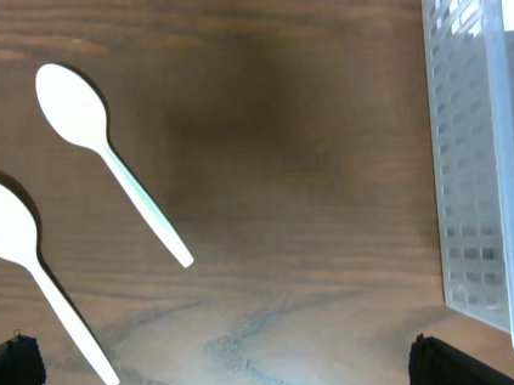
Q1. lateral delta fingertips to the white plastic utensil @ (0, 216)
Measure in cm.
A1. left by 15.5

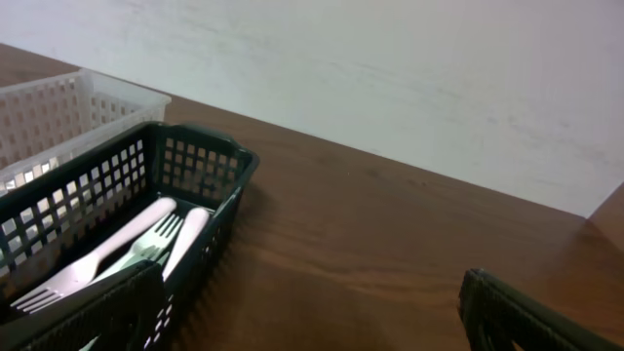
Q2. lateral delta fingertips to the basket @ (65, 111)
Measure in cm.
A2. left by 28.4

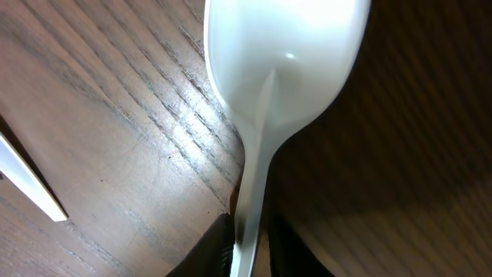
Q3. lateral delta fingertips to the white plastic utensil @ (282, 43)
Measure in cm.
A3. right by 1.0

